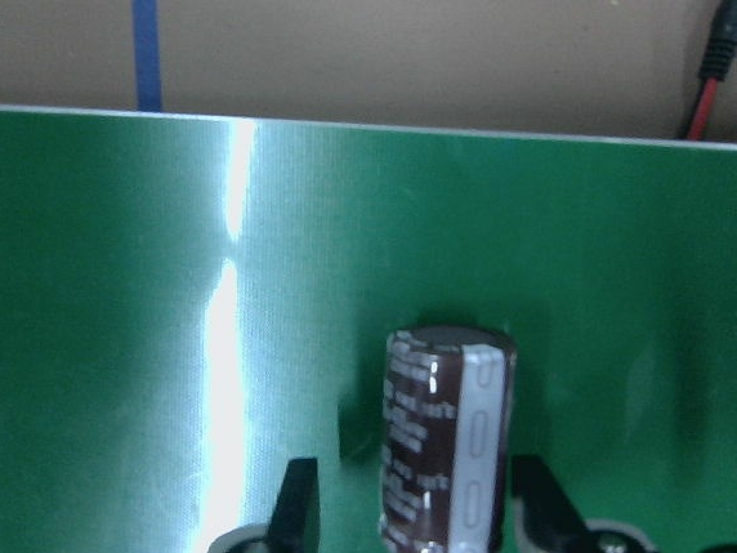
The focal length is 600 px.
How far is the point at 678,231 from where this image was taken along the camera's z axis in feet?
0.461

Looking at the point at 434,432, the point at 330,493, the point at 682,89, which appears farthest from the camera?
the point at 682,89

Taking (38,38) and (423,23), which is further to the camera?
(38,38)

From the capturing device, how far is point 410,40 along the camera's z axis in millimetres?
210

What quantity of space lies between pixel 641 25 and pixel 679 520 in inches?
6.02

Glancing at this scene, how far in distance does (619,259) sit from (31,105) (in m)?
0.227

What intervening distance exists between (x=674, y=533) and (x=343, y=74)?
0.577 feet

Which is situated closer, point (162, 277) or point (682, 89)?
point (162, 277)

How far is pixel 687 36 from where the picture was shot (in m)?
0.194

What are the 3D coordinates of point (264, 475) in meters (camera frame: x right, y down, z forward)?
(-0.029, 0.056, 0.169)

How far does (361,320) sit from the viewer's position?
0.518 ft

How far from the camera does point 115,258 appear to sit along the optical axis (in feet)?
0.551

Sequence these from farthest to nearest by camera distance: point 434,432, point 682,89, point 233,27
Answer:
point 233,27 → point 682,89 → point 434,432

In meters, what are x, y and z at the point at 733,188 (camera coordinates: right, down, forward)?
(0.085, -0.020, 0.137)

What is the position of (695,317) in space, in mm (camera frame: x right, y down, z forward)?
(79, 10, 143)

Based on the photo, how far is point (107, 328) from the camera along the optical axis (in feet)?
0.561

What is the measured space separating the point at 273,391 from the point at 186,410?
0.089ft

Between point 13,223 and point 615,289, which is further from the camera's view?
point 13,223

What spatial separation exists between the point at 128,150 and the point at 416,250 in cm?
8.4

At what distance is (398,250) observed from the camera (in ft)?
0.503

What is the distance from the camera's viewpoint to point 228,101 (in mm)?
224

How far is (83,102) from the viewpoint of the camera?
23.4cm

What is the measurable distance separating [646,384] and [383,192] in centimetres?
8.1
